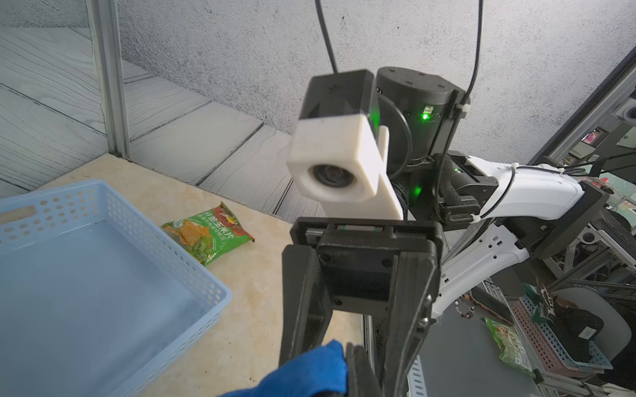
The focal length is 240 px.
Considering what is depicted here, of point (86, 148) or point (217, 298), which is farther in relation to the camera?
point (86, 148)

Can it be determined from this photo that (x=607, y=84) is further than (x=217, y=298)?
Yes

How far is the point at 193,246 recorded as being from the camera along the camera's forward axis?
0.49m

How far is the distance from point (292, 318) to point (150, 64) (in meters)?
0.67

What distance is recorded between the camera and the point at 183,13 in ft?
1.73

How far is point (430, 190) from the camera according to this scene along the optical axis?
0.692 ft

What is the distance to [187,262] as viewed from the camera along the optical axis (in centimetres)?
41.2

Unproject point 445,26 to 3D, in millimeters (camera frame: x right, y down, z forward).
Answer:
(254, -317, 476)

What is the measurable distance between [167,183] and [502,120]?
2.705 ft

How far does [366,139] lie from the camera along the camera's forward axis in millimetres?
85

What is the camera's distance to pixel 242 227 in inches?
22.71

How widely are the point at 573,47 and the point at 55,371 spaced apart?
3.228 feet

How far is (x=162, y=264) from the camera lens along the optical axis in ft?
1.48

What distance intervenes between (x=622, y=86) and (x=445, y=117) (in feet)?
2.00

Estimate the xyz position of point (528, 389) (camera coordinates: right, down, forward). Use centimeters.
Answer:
(54.4, 45.9, 54.6)

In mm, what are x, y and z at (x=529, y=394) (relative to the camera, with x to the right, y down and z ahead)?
(535, 463, 535)

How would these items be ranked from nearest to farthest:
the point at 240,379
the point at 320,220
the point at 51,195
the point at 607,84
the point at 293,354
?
1. the point at 293,354
2. the point at 320,220
3. the point at 240,379
4. the point at 51,195
5. the point at 607,84

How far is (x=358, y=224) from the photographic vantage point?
0.15 metres

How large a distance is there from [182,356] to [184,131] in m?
0.49

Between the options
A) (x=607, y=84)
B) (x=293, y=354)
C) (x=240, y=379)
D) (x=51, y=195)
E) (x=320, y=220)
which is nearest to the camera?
(x=293, y=354)

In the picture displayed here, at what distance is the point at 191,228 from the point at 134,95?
1.138 feet

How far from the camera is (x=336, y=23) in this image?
0.50 meters

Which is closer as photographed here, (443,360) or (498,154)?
(443,360)
